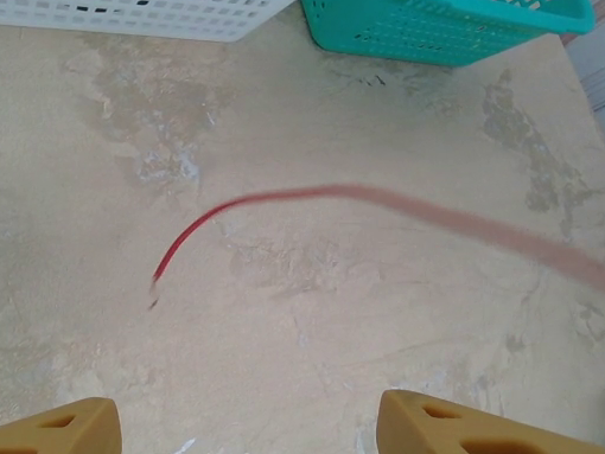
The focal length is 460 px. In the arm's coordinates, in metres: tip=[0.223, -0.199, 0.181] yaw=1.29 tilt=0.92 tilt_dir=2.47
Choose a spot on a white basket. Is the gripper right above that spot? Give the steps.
White basket: at (202, 1)
Spot straight below the gripper: (96, 419)
Offset right in the picture ≈ 0.022 m
Offset up in the picture ≈ 0.228 m
Picture right, in the arm's axes = (cos(yaw), sin(yaw)) = (cos(1.29), sin(1.29)) = (0.277, 0.961)
Picture up, in the arm's axes = (-sin(yaw), cos(yaw)) = (-0.961, 0.277)
Move = offset right × picture right + offset up × picture up = 0.022 × (0.277, 0.961) + 0.228 × (-0.961, 0.277) = (-0.213, 0.084) m
New position = tip + move = (0.223, -0.199) + (-0.213, 0.084) = (0.010, -0.115) m
Length of the move = √((-0.213)² + 0.084²) = 0.229 m
Lined up (within 0.02 m)? 0.229 ≥ 0.02, so no
